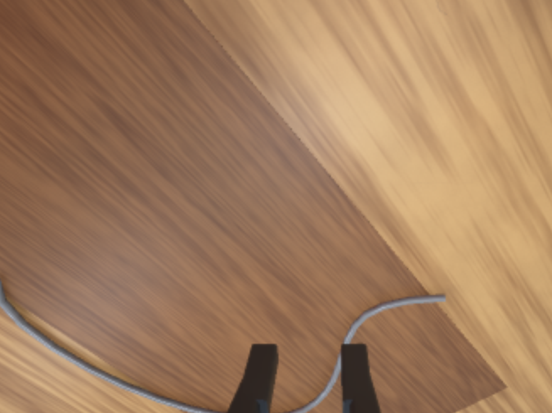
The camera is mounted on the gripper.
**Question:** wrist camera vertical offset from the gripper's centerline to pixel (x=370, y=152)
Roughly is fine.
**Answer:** Just 2 inches up.

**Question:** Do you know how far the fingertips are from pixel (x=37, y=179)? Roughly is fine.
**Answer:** 9 inches, roughly.

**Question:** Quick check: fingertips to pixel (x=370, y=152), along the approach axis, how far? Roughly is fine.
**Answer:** Approx. 5 inches.

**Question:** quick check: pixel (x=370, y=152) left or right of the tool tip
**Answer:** Right, judging by the image.

